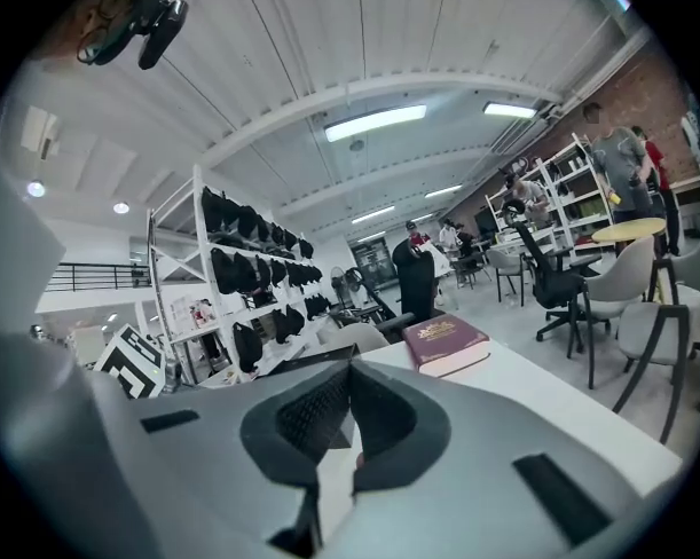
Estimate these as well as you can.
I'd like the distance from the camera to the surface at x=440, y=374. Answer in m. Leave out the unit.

0.30

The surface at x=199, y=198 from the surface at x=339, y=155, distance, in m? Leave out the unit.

2.23

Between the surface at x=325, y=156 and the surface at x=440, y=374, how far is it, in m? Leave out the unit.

2.84

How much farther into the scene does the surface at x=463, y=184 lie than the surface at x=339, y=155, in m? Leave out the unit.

1.73

